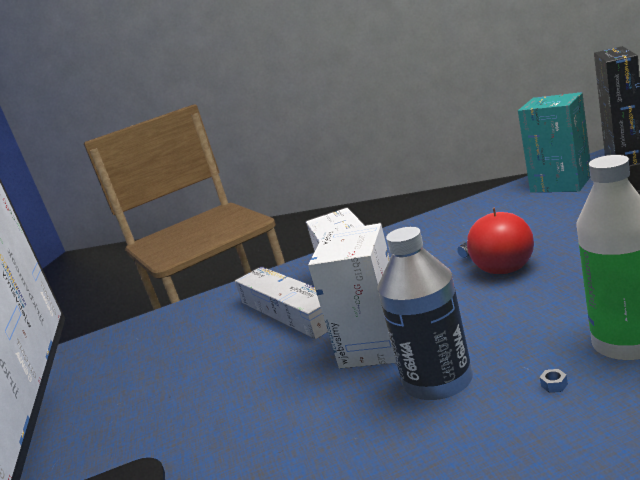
Prompt: farther from camera: the bottle at (x=612, y=258) or the box at (x=619, y=101)?
Response: The box

Prompt: How far away from the viewer does the surface at (x=420, y=367) sit (cm)?
Response: 57.9 cm

Prompt: The surface at (x=289, y=112) is how far from the camera (cm)?
Response: 342.1 cm

Prompt: So how far is the box at (x=619, y=101) from the bottle at (x=612, y=258) (cm)?
Response: 45.0 cm

Prompt: What is the distance between the camera and the surface at (x=201, y=143) (cm)?
Response: 238.7 cm

Prompt: Between the surface at (x=630, y=325) and the surface at (x=45, y=305), what's closest to the camera?
Response: The surface at (x=630, y=325)

